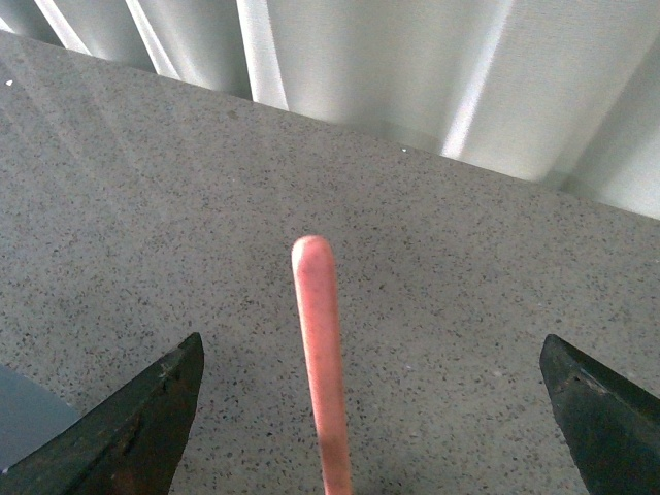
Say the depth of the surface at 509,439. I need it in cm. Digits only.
24.2
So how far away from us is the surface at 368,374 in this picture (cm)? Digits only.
26.5
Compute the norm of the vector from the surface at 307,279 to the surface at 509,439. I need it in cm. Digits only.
23.1
